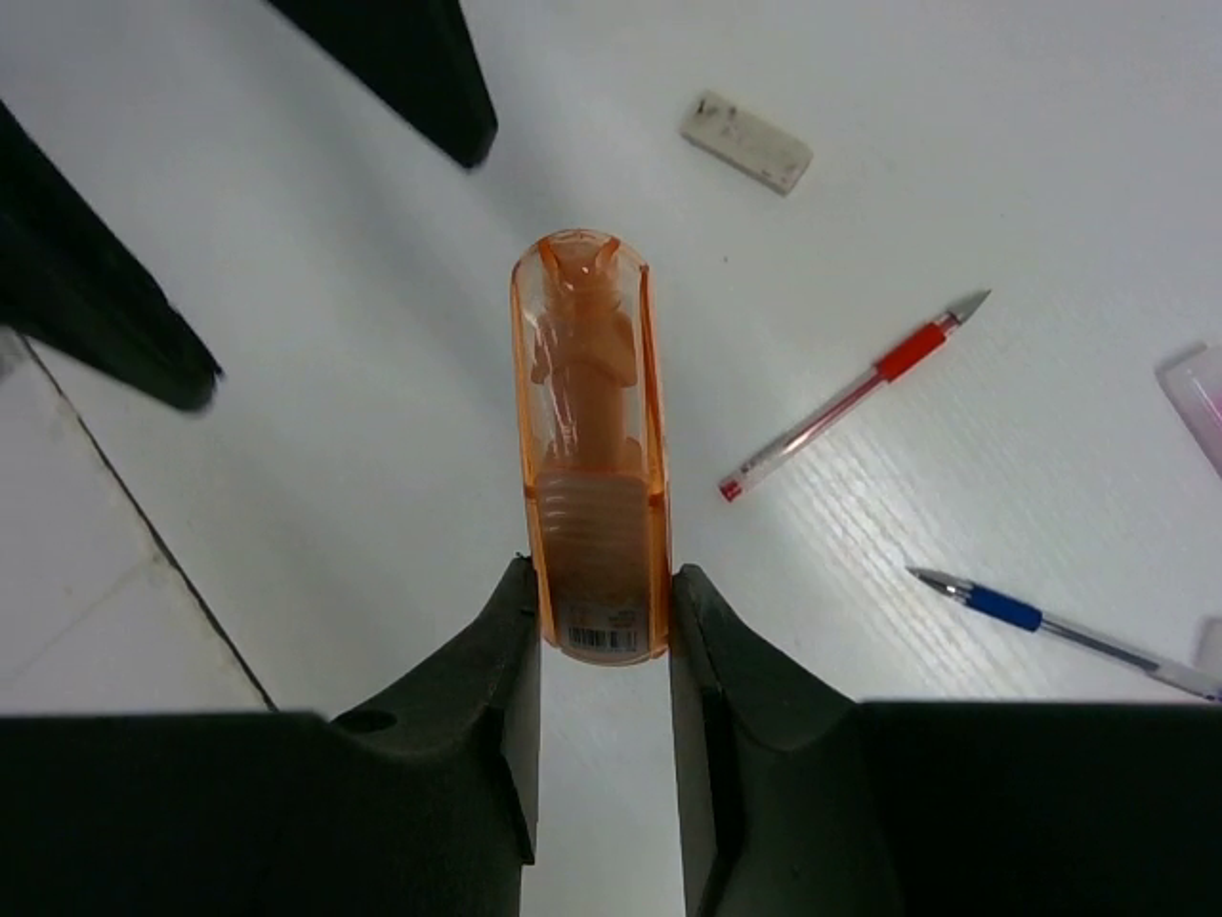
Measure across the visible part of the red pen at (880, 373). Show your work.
Physical span ~ 13.9 cm
Opposite edges: (723, 492), (990, 291)
Span in the image = sqrt((990 - 723)**2 + (492 - 291)**2) = 334 px
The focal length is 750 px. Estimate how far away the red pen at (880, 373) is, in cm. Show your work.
Depth = focal length * physical span / span in the image = 750 * 13.9 / 334 = 31.2 cm
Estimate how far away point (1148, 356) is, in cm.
30.2
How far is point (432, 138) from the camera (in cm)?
15.5
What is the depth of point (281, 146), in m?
0.364
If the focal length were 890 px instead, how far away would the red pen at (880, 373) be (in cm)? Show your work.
Depth = focal length * physical span / span in the image = 890 * 13.9 / 334 = 37.0 cm
